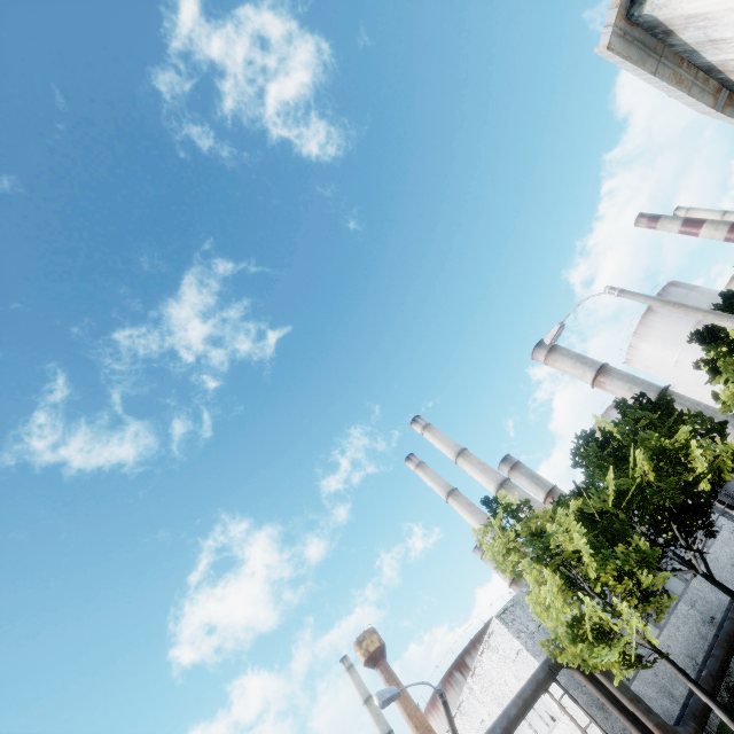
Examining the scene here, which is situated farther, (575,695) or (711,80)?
(575,695)

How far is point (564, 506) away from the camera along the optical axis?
16219 mm

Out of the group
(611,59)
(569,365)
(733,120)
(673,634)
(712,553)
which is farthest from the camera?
(569,365)

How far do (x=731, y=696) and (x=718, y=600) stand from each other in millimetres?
6518

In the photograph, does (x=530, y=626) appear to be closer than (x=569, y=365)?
Yes

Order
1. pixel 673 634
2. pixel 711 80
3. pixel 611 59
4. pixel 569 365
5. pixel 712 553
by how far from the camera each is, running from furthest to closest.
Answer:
pixel 569 365 > pixel 712 553 > pixel 673 634 > pixel 711 80 > pixel 611 59

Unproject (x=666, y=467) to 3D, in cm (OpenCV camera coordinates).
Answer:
(1323, 443, 1619)

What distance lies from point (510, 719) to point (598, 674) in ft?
14.5

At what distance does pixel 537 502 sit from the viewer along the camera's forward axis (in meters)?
39.0

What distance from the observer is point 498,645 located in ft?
61.0

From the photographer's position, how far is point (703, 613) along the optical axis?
62.7 feet

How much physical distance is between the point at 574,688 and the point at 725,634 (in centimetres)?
719

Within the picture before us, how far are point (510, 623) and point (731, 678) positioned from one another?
31.6 ft

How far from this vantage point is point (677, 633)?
714 inches

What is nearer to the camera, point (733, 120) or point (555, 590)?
point (555, 590)

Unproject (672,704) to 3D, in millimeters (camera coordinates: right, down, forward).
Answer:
(13019, 14387, 15633)

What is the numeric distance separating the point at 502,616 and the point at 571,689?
3.54m

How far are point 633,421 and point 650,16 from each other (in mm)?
18474

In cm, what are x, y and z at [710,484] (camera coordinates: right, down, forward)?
(1762, 603, 1883)

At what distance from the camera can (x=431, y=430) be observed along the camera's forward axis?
4934 cm

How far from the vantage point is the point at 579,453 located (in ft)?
68.3

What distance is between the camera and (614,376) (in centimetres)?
7350

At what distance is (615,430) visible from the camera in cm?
1983
